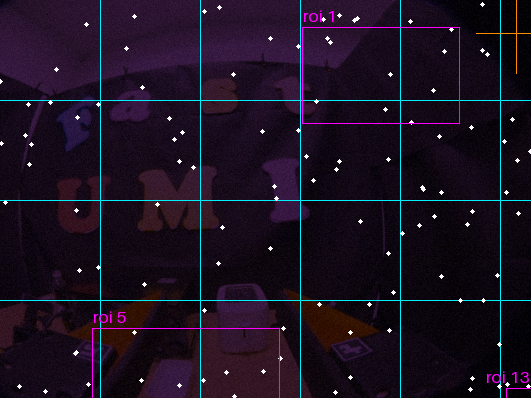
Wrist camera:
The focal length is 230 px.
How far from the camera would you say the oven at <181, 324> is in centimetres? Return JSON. {"value_cm": 39.9}
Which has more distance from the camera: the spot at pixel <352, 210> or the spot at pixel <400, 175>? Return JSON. {"value": "spot at pixel <352, 210>"}
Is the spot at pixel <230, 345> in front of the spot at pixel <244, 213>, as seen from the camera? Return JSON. {"value": true}
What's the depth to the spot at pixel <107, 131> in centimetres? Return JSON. {"value_cm": 86.6}
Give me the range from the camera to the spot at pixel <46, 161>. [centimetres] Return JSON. {"value_cm": 70.5}
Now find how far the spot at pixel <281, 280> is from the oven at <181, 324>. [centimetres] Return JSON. {"value_cm": 55.2}
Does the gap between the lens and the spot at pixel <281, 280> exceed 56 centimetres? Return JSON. {"value": true}
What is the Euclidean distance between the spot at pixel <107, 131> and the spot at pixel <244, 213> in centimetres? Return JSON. {"value_cm": 83.8}
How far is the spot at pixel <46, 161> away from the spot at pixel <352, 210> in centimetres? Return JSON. {"value_cm": 155.8}
